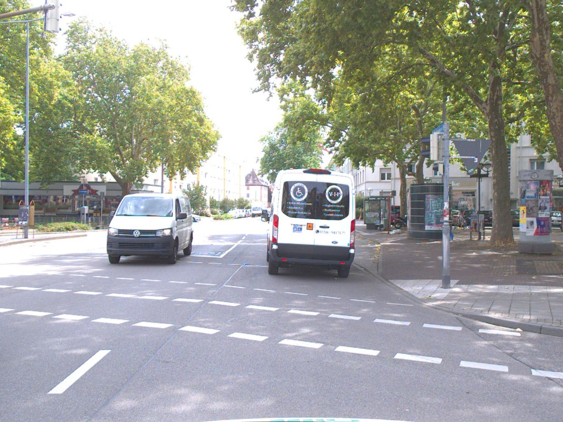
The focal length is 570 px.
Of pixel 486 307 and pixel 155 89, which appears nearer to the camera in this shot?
pixel 486 307

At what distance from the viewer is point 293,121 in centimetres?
3563

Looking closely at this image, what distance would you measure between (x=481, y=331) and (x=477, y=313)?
113 cm

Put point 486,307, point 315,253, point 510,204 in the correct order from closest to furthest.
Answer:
point 486,307
point 315,253
point 510,204

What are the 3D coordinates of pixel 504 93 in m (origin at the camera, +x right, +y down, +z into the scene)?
(11.36, -5.72, 28.79)

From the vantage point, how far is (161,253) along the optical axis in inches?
622

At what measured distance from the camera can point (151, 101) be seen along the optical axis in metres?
50.6

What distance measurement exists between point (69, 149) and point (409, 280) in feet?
136

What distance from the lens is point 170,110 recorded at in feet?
172

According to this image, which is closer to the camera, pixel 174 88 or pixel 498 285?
pixel 498 285

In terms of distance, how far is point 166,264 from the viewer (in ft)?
52.4

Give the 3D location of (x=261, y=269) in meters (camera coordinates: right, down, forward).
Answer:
(-0.53, 1.47, 14.98)

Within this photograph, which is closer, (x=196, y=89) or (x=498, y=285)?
(x=498, y=285)

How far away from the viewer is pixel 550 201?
63.1ft

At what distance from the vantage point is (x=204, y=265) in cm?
1587

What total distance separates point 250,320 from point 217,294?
96.5 inches

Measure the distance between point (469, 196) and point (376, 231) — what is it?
26766 mm

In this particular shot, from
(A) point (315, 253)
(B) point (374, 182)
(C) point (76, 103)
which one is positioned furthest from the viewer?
(B) point (374, 182)

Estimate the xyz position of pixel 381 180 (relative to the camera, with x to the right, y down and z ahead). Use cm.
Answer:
(1333, -390, 7588)

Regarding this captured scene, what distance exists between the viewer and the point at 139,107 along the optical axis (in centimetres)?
5368

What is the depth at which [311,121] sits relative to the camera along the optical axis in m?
39.2

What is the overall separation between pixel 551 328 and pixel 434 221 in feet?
68.9

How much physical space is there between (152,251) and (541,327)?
10.5 meters
